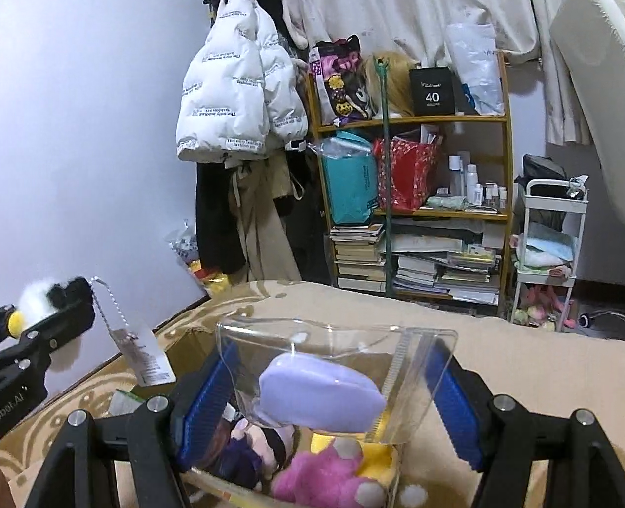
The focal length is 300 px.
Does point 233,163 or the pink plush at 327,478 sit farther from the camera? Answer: Point 233,163.
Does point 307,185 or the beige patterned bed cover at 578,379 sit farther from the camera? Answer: Point 307,185.
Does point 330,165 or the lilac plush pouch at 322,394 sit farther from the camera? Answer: Point 330,165.
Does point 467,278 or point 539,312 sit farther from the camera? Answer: Point 467,278.
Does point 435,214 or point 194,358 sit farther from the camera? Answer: Point 435,214.
